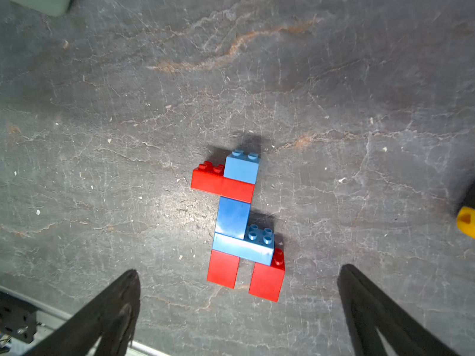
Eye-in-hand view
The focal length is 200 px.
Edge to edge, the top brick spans 3.2 centimeters.
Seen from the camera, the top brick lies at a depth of 19.4 centimeters.
